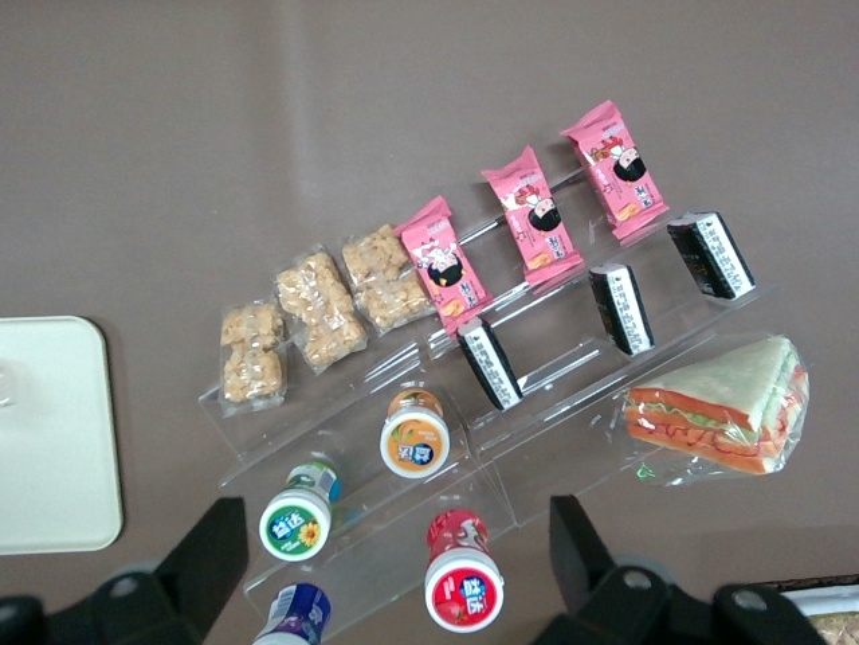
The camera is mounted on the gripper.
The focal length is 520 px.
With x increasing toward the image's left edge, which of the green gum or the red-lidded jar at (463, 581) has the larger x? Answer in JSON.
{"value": "the green gum"}

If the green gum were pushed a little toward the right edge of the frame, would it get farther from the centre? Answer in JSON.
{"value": "no"}

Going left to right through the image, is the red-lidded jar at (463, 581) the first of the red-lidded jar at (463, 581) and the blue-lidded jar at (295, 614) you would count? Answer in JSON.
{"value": "no"}

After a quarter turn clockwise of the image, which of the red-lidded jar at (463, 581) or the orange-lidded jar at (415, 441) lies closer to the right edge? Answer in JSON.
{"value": "the orange-lidded jar"}

